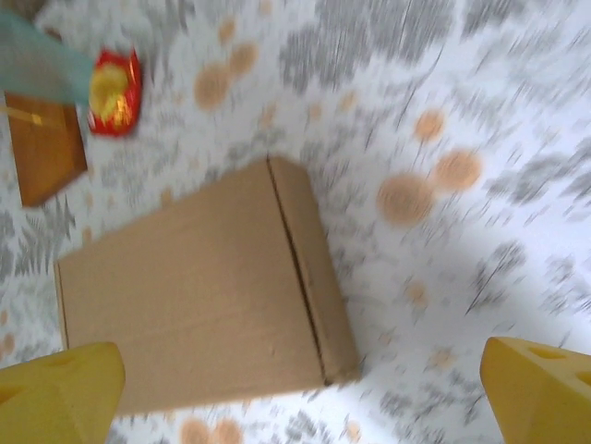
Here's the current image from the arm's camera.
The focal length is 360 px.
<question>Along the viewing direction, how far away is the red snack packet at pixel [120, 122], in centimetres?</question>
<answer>Depth: 38.9 cm.</answer>
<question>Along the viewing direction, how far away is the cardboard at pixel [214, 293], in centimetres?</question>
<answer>Depth: 26.8 cm.</answer>
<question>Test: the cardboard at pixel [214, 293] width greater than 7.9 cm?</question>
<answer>Yep</answer>
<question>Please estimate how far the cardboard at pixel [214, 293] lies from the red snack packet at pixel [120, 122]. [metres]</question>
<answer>About 0.240 m, straight-line.</answer>
